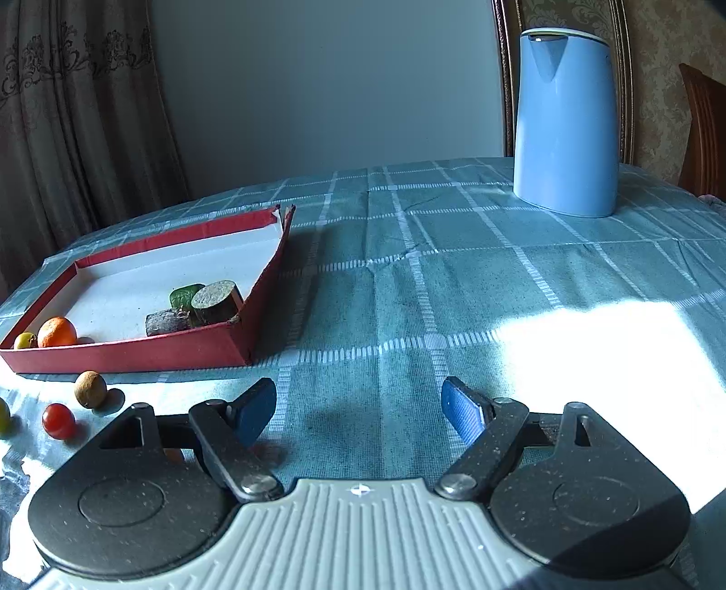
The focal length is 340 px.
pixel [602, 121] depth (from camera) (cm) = 26
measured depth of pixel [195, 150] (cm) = 112
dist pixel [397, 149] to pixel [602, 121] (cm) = 80
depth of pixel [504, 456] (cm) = 6
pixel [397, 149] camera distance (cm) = 100
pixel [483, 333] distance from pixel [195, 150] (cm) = 133
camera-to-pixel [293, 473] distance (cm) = 14
